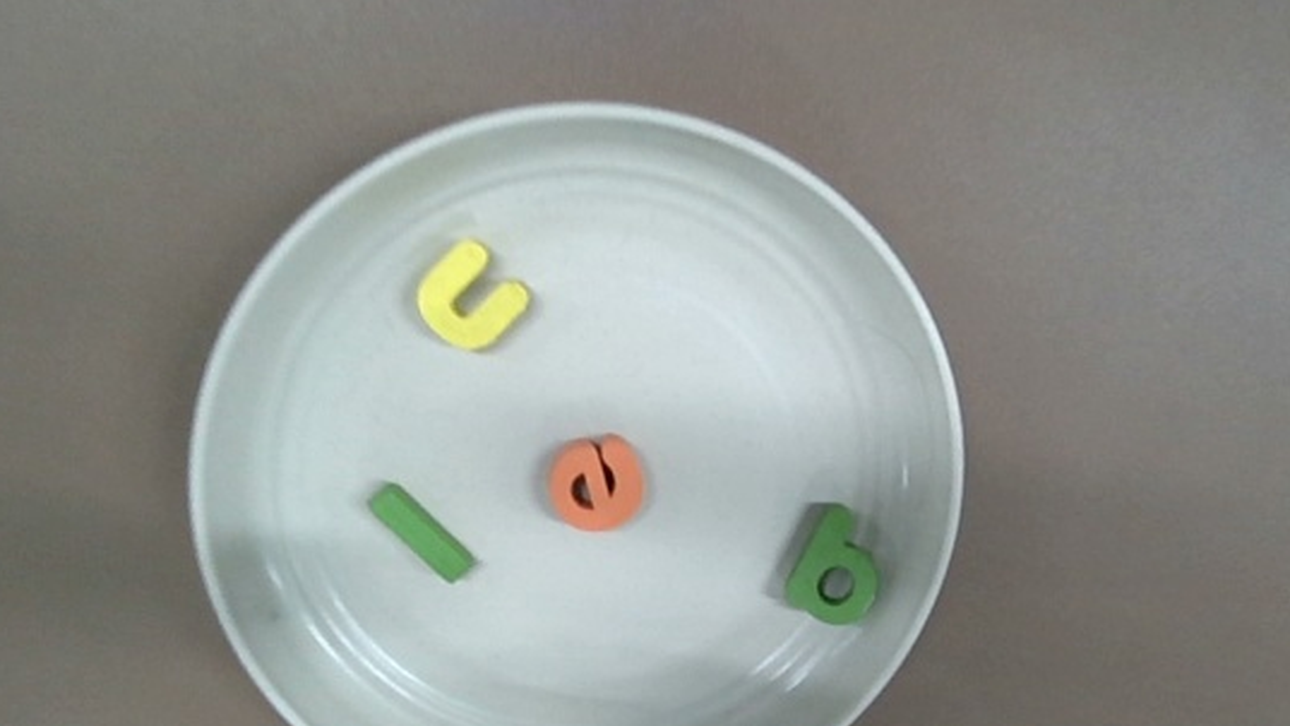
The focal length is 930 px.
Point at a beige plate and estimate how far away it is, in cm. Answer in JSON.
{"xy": [577, 167], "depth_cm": 23.0}
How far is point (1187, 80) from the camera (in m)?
0.260
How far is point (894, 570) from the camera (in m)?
0.269
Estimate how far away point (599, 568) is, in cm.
26.9
